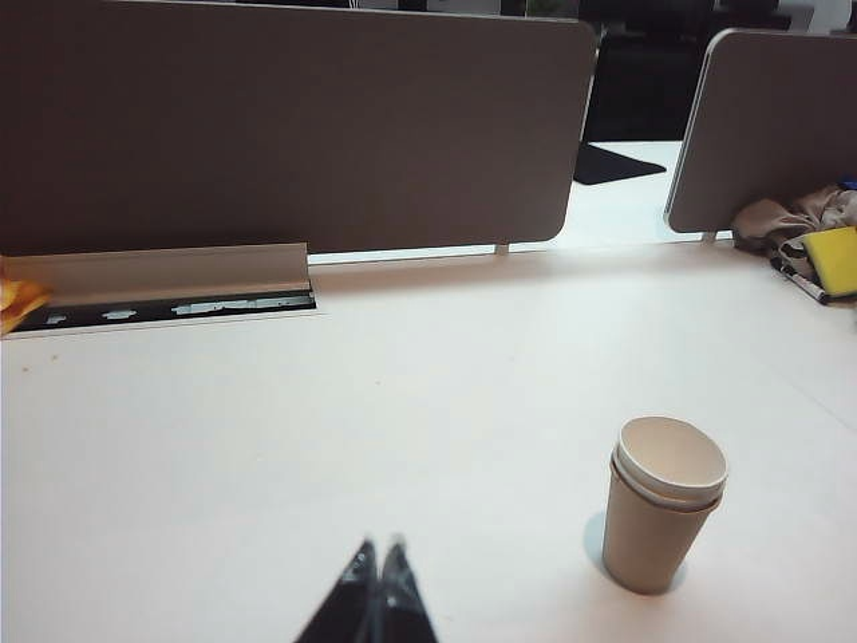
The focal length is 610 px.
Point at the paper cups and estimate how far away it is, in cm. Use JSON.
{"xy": [660, 507], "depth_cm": 40.4}
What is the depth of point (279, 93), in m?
0.769
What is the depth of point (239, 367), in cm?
67.7
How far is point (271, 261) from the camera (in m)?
0.850
